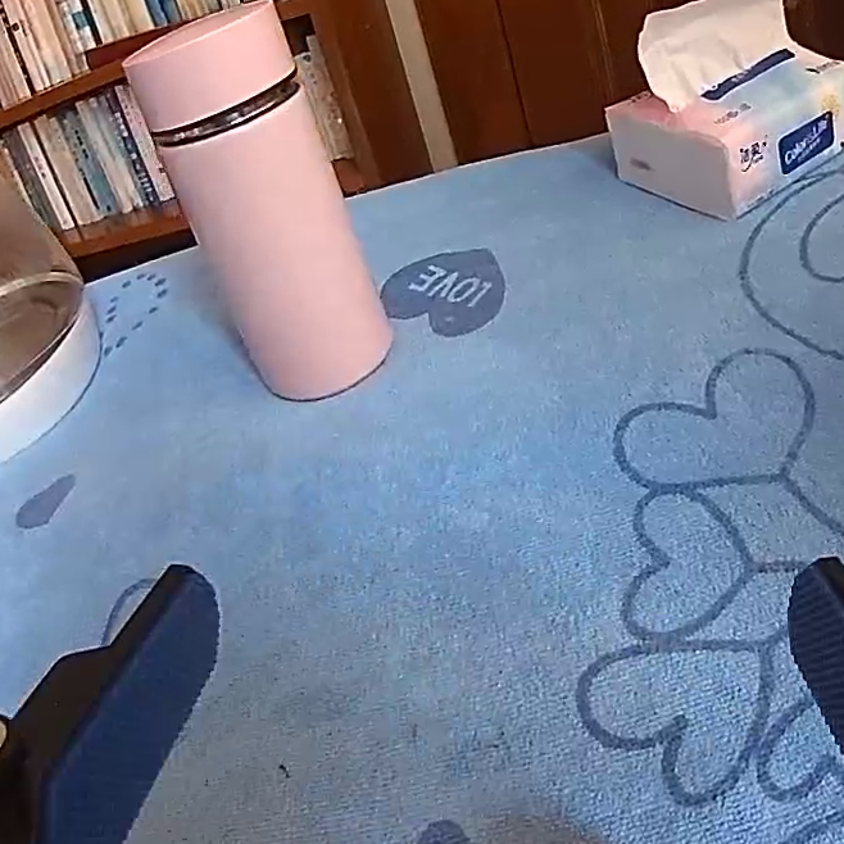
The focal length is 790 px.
Prompt: With the gripper opened to 150 mm, will the pink tumbler seen at (222, 99) fit between the fingers?
Response: Yes

Prompt: Of the blue cloth seen at (499, 573) and the tissue pack seen at (749, 134), which lies nearer to the camera?
Response: The blue cloth

Prompt: Taking depth into account, what's the distance between the pink tumbler seen at (222, 99) and the blue cloth seen at (499, 573)? I need it in millimeters. A rough figure will do.
Response: ~190 mm

